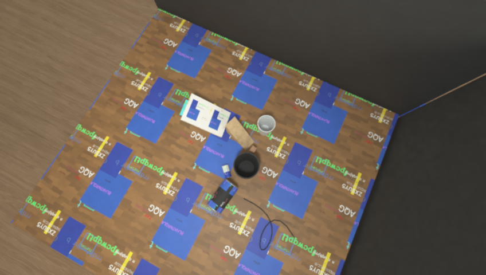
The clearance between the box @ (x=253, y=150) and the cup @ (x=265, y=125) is 0.063 m.
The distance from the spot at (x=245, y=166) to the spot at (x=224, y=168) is 0.086 m.
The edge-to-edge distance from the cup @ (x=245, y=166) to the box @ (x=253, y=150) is 0.014 m.
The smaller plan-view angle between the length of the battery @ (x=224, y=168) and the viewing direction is 17 deg.
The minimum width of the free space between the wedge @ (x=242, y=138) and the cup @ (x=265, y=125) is 0.042 m.
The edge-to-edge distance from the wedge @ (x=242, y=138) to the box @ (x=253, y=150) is 0.013 m.
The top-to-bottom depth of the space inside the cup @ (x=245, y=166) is 0.102 m.
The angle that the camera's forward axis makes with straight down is 13 deg.
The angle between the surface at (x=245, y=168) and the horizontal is 0 deg.
